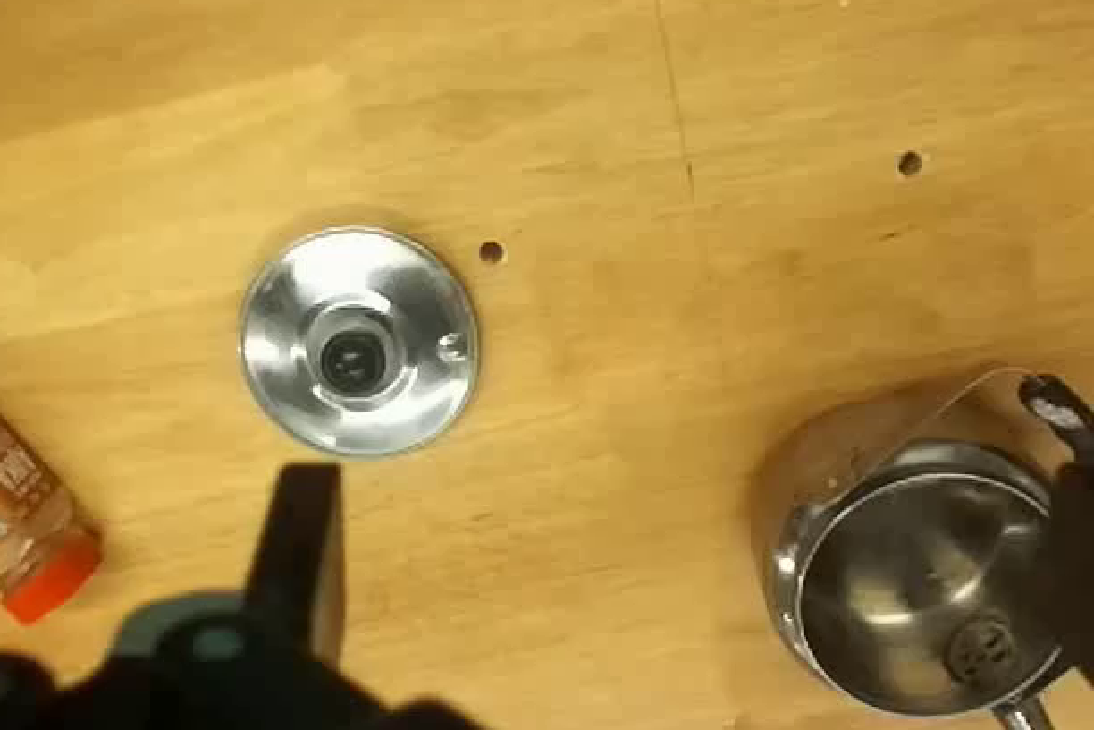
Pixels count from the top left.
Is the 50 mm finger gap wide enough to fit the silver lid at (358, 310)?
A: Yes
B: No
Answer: B: No
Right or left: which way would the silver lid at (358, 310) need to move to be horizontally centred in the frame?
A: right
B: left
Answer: A: right
